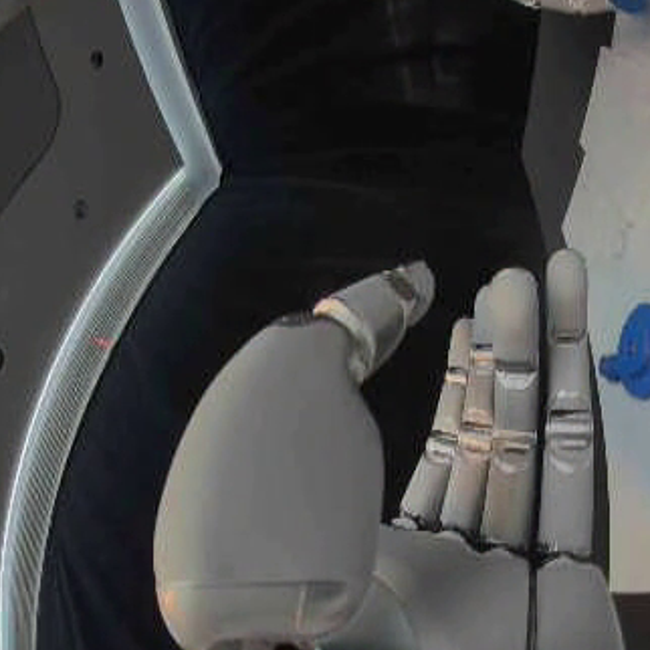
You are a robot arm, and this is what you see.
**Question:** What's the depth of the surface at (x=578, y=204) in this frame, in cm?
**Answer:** 24.9 cm

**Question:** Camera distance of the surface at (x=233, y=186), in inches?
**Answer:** 56.6 in

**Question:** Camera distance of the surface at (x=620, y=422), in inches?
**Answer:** 5.3 in

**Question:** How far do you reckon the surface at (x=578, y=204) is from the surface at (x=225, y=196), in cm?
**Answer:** 150.9 cm

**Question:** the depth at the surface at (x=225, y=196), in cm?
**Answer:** 141.1 cm

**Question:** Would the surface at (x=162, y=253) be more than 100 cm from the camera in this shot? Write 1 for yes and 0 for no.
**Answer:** 1

